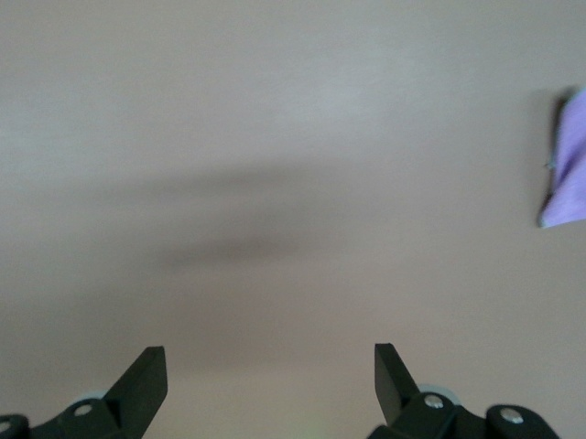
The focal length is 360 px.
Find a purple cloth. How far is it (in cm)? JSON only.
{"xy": [566, 205], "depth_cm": 50.3}
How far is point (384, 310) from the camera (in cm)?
56.3
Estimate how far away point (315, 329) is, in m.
0.570
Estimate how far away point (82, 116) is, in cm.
48.9
